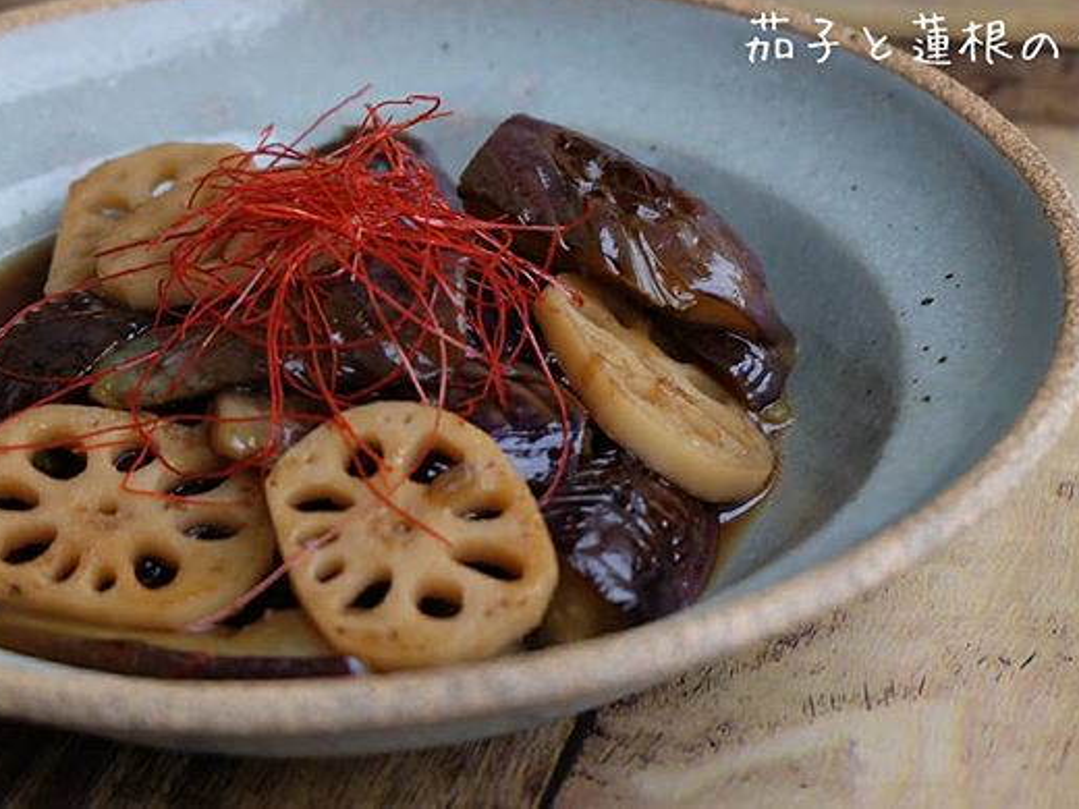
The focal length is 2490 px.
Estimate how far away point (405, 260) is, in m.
0.455
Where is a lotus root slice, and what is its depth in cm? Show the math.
Location: (403, 559)
Edge pixels: (291, 449), (534, 627)
Apparent size = sqrt((534 - 291)**2 + (627 - 449)**2) = 301 px
Actual size ~ 4.9 cm
Distance from the camera = focal length * actual size / apparent size = 2490 * 4.9 / 301 = 40.5 cm
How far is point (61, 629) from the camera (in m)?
0.407
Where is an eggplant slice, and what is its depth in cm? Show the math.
Location: (638, 245)
Edge pixels: (488, 137), (791, 361)
Apparent size = sqrt((791 - 488)**2 + (361 - 137)**2) = 377 px
Actual size ~ 7.1 cm
Distance from the camera = focal length * actual size / apparent size = 2490 * 7.1 / 377 = 46.9 cm
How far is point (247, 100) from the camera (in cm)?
55.5
